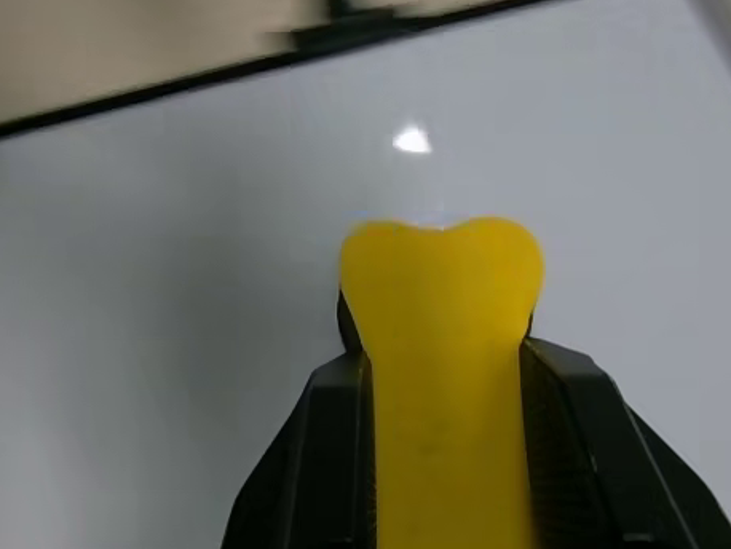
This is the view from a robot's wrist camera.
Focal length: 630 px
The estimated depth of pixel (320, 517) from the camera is 62 mm.
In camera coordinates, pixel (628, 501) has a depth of 62 mm.
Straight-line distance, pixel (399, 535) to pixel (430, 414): 18 mm.
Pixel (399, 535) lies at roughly 85 mm from the camera.
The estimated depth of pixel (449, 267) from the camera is 101 mm.
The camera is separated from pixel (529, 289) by 103 mm.
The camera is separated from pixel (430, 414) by 94 mm.
